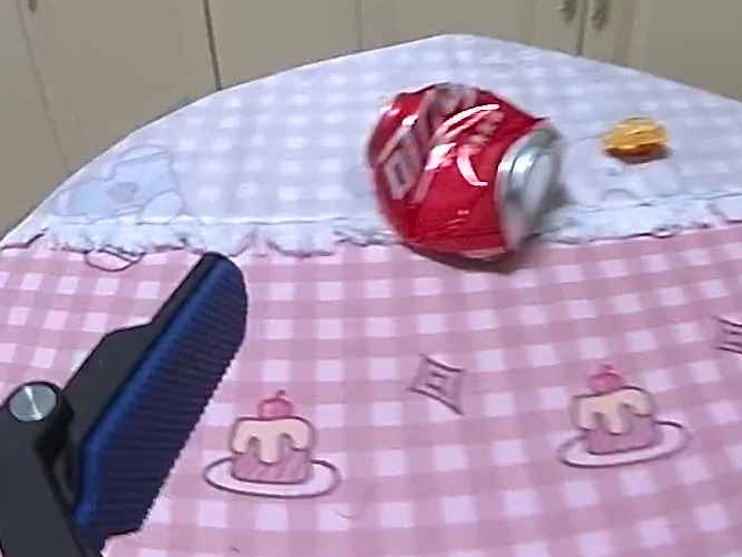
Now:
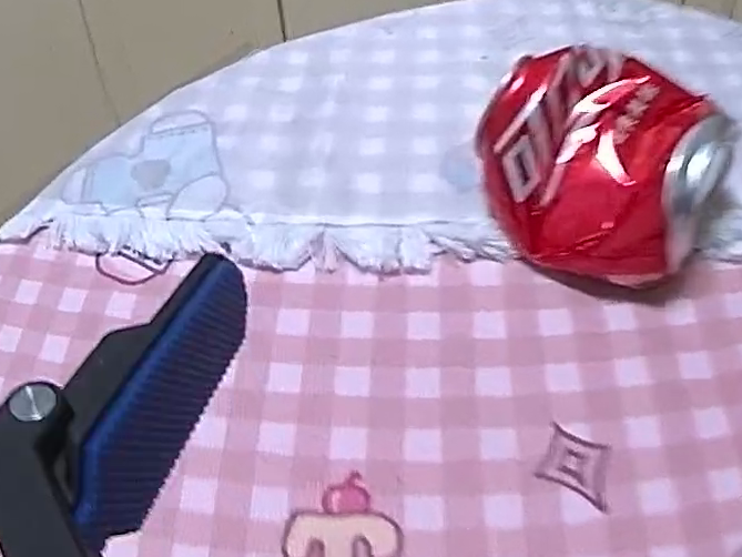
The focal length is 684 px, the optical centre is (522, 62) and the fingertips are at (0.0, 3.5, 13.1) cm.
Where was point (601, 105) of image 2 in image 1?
[459, 127]
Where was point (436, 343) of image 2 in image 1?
[339, 302]
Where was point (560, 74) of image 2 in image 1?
[426, 105]
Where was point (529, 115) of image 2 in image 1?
[402, 136]
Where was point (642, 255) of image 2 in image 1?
[486, 235]
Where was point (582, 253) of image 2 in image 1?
[445, 235]
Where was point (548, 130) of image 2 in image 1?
[418, 146]
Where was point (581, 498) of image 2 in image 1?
[443, 405]
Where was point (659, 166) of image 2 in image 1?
[495, 169]
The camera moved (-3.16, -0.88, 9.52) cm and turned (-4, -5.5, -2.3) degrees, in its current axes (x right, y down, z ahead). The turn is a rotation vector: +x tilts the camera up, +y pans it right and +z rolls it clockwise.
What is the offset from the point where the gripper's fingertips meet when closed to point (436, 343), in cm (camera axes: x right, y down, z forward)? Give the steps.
In image 1: (339, 302)
Lens distortion: large, but it has little effect on this depth
Corrected for the turn = (339, 302) rotated by (4, 5.5, 2.3) degrees = (403, 239)
Parallax in y = 239 - 343 = -104 px
Pixels from centre = 239 - 62 = 177 px
Depth = (focal length * move down - pixels from centre * move ahead) / parallax = (684 * (-0.88) - 177 * 9.52) / (-104) = (-601.92 - 1685.04) / (-104) = -2286.96 / (-104) = 22.0 cm
Right of the camera ~ -3.0 cm
Down from the camera ~ 9.7 cm
Offset = (right, down, depth) - fingertips = (-3.0, 9.7, 22.0) - (0.0, 3.5, 13.1) = (-3.0, 6.2, 8.9) cm
Would the fingertips close on that exact spot? no
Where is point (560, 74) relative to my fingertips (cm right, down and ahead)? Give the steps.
In image 1: (426, 105)
Lens distortion: small
Corrected for the turn = (426, 105) rotated by (4, 5.5, 2.3) degrees = (492, 54)
Parallax in x = 492 - 560 = -68 px
Pixels from centre = 492 - 522 = -30 px
Depth = (focal length * move right - pixels from centre * move ahead) / parallax = (684 * (-3.16) - (-30) * 9.52) / (-68) = (-2161.44 - (-285.6)) / (-68) = -1875.84 / (-68) = 27.6 cm
Right of the camera = (x - centre x) * depth / focal length = (560 - 522) * 27.6 / 684 = 1.5 cm
Down from the camera = (y - centre y) * depth / focal length = (74 - 62) * 27.6 / 684 = 0.5 cm
Offset = (right, down, depth) - fingertips = (1.5, 0.5, 27.6) - (0.0, 3.5, 13.1) = (1.5, -3.0, 14.5) cm
Would the fingertips close on that exact spot? no
